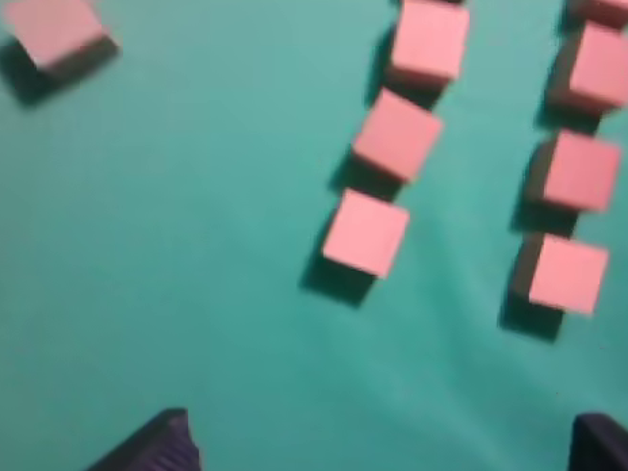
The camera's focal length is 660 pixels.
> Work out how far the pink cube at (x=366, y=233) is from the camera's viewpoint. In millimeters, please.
Roughly 285 mm.
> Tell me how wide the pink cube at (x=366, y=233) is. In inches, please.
The pink cube at (x=366, y=233): about 1.2 in.
